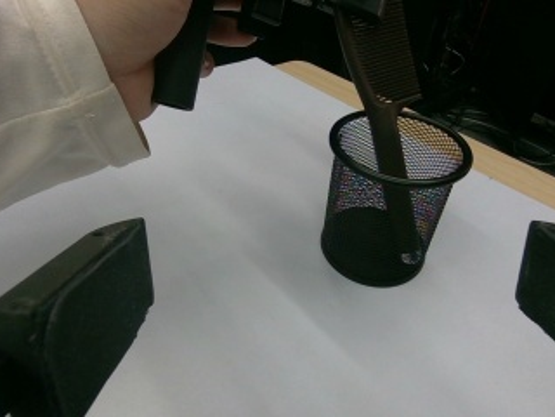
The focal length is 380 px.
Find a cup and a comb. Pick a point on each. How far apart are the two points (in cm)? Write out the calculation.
Cup: pixel (391, 209), depth: about 22.6 cm
Comb: pixel (384, 79), depth: about 24.5 cm
Offset across the image: about 8.5 cm
Depth offset = 24.5 - 22.6 = 1.9 cm
Distance = sqrt(offset across the image^2 + depth offset^2) = sqrt(8.5^2 + 1.9^2) = 8.7 cm
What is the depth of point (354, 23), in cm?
23.3
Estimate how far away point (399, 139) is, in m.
0.261
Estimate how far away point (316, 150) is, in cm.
40.7
